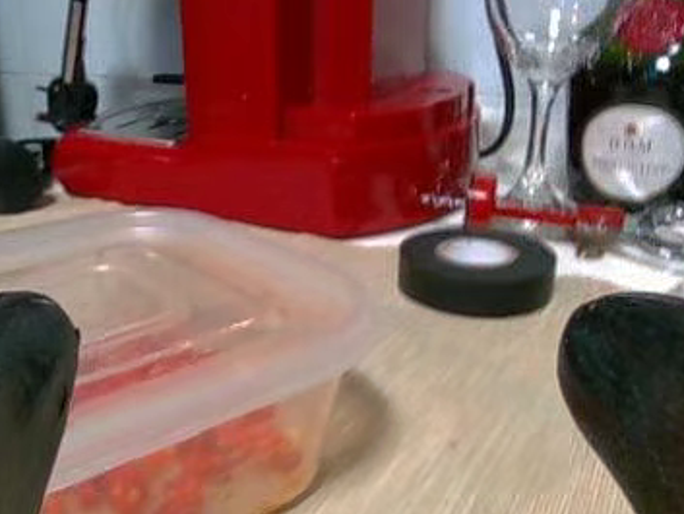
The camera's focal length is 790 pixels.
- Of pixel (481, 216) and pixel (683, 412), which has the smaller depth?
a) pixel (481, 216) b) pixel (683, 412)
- b
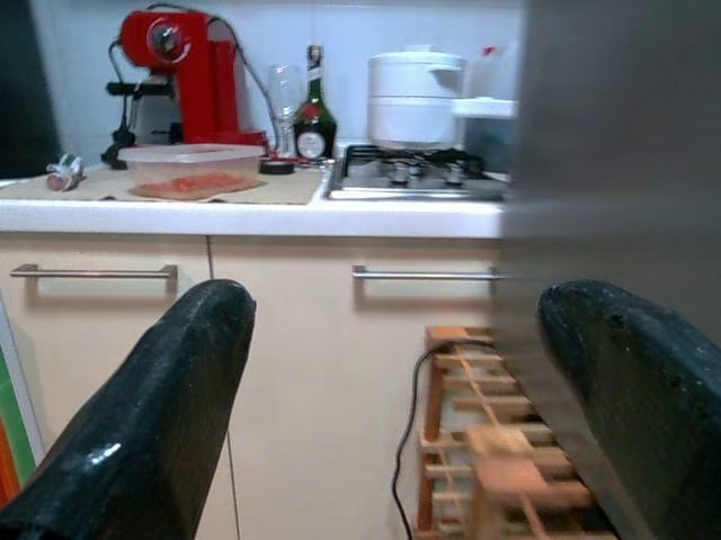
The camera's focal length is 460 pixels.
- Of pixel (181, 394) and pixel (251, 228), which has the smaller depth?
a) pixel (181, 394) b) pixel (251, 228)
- a
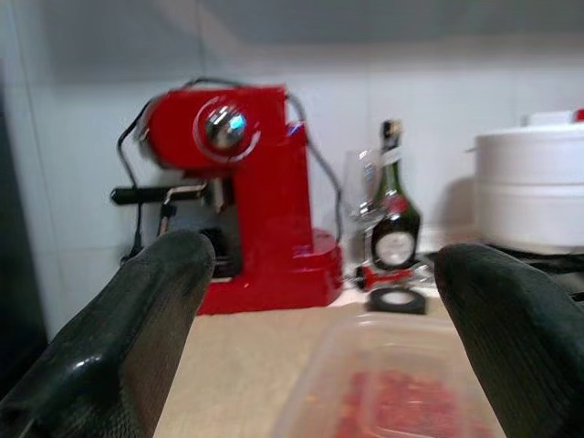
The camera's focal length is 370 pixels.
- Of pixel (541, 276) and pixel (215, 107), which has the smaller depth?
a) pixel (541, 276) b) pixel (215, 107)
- a
